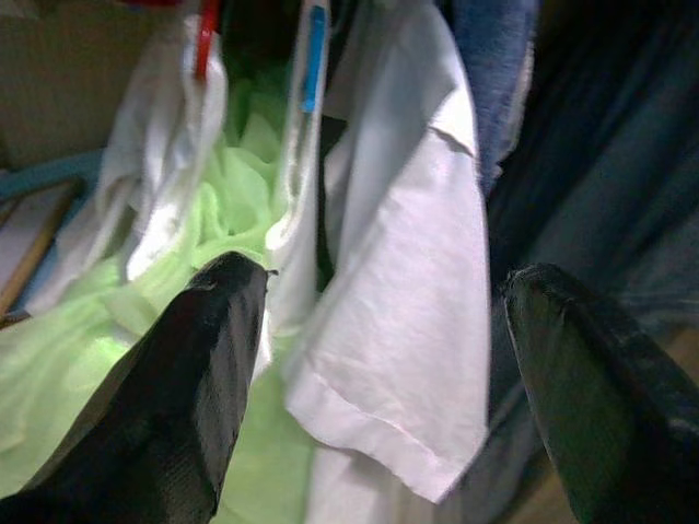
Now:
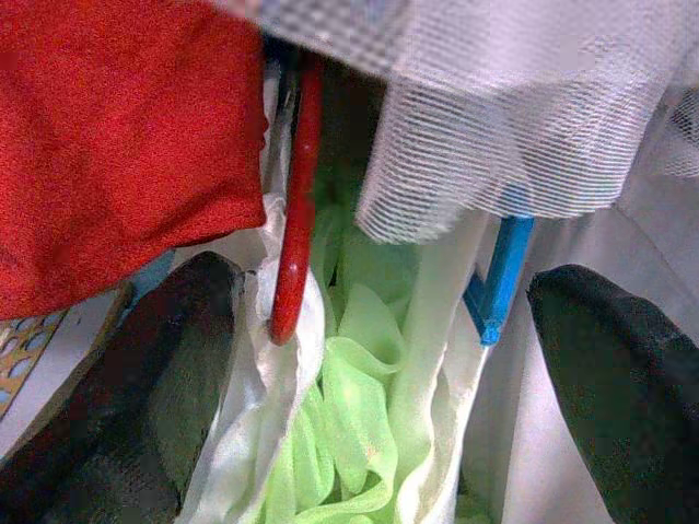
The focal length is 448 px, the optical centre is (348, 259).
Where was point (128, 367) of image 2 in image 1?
on the gripper
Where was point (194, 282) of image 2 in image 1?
on the gripper
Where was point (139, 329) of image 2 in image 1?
on the gripper
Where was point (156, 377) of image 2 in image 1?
on the gripper
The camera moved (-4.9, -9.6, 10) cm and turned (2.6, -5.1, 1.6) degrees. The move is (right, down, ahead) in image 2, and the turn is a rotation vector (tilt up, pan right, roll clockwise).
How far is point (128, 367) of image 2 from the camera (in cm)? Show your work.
Match in image 1: it moves with the camera, so can't triangulate
Depth by eye ≈ 6.2 cm
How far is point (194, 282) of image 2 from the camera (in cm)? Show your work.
Match in image 1: it moves with the camera, so can't triangulate
Depth by eye ≈ 8.7 cm
